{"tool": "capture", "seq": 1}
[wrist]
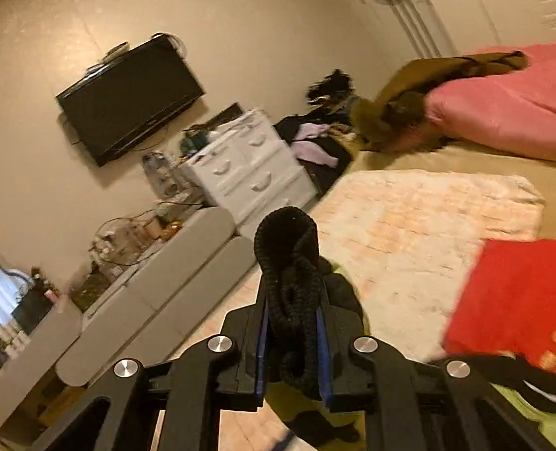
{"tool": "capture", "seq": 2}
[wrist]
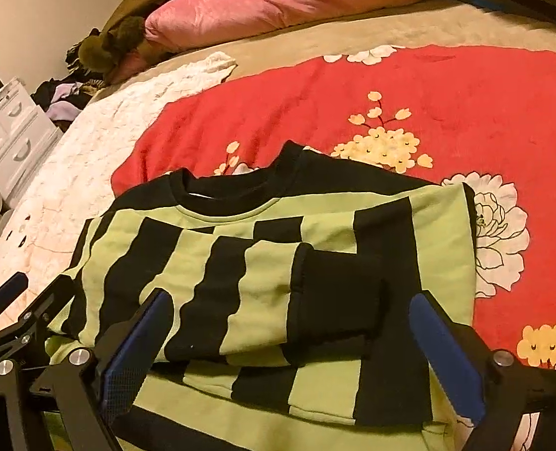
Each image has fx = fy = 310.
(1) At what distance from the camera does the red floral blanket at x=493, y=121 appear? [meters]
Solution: 0.24
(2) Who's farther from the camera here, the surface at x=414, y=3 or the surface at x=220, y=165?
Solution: surface at x=414, y=3
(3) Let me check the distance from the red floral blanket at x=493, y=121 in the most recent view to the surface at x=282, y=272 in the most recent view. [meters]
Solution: 0.25
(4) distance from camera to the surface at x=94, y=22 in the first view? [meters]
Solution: 1.36
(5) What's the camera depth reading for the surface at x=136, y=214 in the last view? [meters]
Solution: 0.28
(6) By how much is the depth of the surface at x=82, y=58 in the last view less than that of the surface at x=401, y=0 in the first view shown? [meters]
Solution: 1.44
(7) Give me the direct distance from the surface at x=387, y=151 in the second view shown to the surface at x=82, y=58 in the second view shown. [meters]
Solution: 1.05
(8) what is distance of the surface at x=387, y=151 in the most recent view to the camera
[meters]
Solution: 0.27
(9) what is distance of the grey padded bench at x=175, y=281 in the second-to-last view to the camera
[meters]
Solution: 1.36
